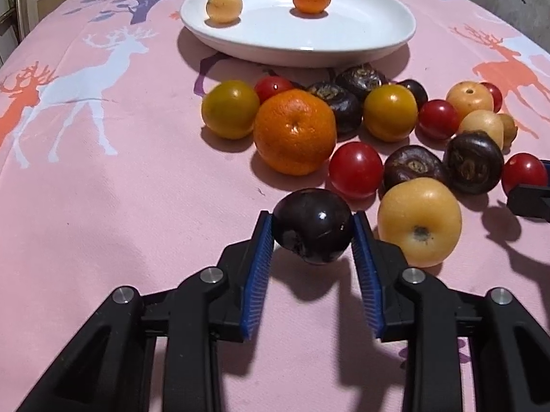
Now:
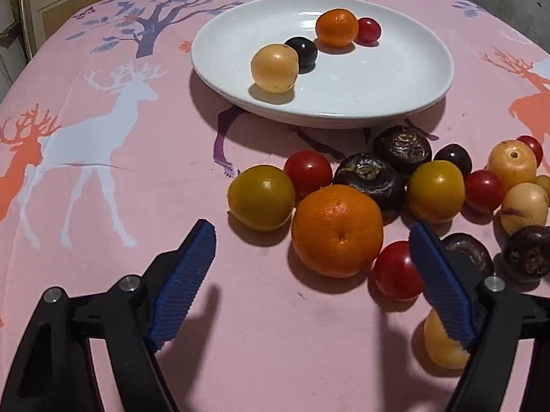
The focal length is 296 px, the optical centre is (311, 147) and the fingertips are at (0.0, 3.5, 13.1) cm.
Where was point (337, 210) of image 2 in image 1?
[292, 102]
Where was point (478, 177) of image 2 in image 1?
[432, 104]
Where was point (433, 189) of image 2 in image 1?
[385, 103]
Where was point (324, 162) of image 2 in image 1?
[289, 85]
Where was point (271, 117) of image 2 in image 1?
[245, 57]
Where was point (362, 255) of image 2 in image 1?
[313, 144]
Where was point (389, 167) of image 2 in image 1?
[347, 92]
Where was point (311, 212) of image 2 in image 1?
[269, 106]
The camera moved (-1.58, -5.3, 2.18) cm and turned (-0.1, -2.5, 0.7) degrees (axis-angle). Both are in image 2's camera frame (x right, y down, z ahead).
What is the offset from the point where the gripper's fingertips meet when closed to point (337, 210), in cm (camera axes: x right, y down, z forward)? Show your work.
In image 1: (292, 102)
Lens distortion: small
With the camera's turn undone = (292, 102) rotated by (0.1, 2.5, -0.7) degrees = (304, 102)
Disparity in y = 102 - 210 = -108 px
Pixels from centre = 102 - 147 = -45 px
Depth = (focal length × move down - pixels from centre × move ahead) / disparity = (296 × (-5.3) - (-45) × 2.18) / (-108) = (-1568.8 - (-98.1)) / (-108) = -1470.7 / (-108) = 13.6 cm
Right of the camera = (x - centre x) × depth / focal length = (337 - 311) × 13.6 / 296 = 1.2 cm
Down from the camera = (y - centre y) × depth / focal length = (210 - 147) × 13.6 / 296 = 2.9 cm
Offset = (right, down, depth) - fingertips = (1.2, 2.9, 13.6) - (0.0, 3.5, 13.1) = (1.2, -0.6, 0.5) cm
Between the fingers? maybe
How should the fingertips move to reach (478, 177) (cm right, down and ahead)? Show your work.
In image 1: (432, 104)
Lens distortion: too large to triangulate
Depth ≈ 17.4 cm
Right of the camera ≈ 11.1 cm
Down from the camera ≈ 2.0 cm
Offset = (right, down, depth) - fingertips = (11.1, 2.0, 17.4) - (0.0, 3.5, 13.1) = (11.1, -1.5, 4.3) cm
Between the fingers? no
